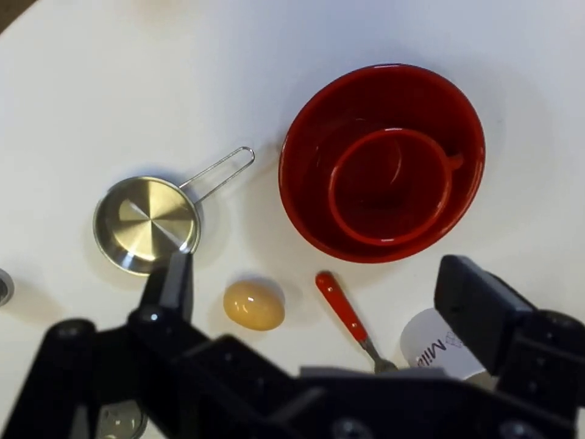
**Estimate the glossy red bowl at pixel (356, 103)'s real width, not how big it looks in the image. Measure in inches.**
Approximately 6.4 inches.

